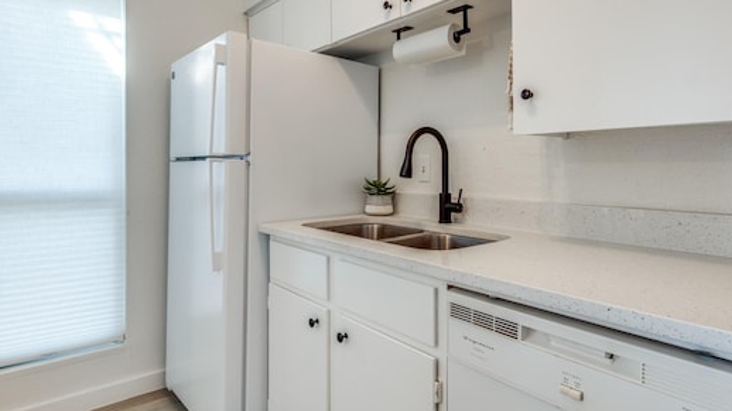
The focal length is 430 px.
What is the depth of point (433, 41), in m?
1.594
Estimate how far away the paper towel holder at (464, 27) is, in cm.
153.3
